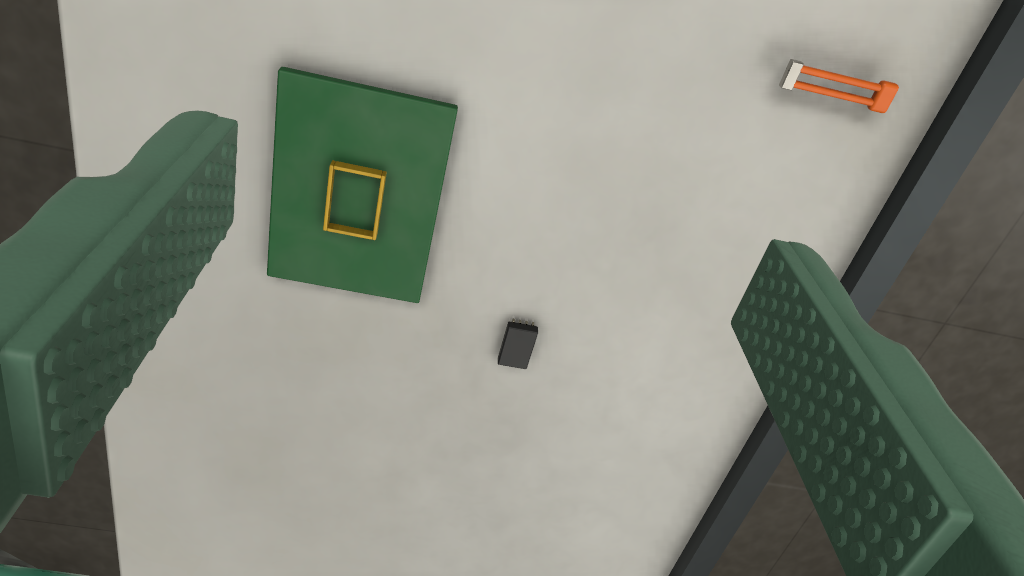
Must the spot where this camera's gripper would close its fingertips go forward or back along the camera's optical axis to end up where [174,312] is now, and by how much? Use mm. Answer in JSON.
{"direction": "back", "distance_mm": 31}

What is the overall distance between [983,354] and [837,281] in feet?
6.375

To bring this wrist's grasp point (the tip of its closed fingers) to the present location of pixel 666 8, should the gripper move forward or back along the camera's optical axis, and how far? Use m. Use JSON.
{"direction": "forward", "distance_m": 0.364}

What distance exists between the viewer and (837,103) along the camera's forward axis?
1.801 feet

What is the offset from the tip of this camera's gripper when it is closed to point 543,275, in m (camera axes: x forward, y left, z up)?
(0.488, -0.028, -0.001)

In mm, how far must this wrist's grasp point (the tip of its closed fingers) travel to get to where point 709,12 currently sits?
431

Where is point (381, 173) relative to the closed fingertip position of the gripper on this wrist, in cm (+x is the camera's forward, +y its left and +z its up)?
(41.2, 9.8, 7.6)

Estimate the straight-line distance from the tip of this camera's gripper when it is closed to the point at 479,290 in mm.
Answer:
497

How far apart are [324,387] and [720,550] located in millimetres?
471

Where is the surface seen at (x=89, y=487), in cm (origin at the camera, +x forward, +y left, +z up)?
(199.0, 115.1, -54.3)

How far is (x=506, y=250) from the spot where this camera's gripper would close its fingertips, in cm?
47.4

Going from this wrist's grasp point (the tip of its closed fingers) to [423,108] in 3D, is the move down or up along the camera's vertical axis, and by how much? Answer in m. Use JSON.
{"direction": "up", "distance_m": 0.120}

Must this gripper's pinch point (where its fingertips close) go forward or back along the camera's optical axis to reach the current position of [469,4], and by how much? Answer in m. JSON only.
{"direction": "forward", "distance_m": 0.361}

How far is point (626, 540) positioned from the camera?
839 millimetres

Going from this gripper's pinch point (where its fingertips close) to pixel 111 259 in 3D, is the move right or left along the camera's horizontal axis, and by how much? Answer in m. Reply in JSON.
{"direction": "left", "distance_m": 0.048}

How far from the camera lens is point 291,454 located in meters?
0.755

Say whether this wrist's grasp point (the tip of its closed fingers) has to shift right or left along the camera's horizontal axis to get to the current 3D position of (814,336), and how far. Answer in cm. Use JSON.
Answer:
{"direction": "right", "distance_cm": 5.3}

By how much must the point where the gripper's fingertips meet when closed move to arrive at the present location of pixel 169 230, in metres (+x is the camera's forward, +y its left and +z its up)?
(-0.038, 0.049, -0.003)

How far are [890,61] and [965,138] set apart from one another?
82 mm

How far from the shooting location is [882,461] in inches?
4.06
